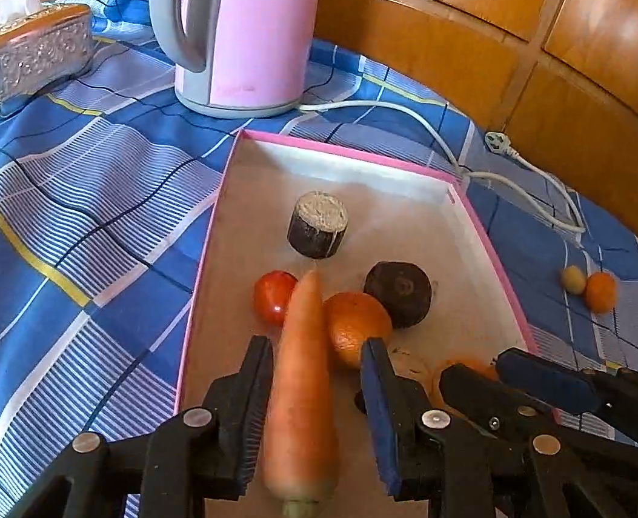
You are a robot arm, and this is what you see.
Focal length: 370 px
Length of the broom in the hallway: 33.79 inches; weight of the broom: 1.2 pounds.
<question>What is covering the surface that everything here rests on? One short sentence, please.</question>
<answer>Everything rests on a blue patterned cloth with stripes and checks.</answer>
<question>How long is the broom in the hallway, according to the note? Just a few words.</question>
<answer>33.79 inches</answer>
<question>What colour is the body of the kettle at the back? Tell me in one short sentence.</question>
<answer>The kettle's body is pink.</answer>
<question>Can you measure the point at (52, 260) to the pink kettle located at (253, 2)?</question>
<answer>25.8 cm.</answer>
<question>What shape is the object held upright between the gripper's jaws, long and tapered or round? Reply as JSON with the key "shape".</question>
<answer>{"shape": "long and tapered"}</answer>
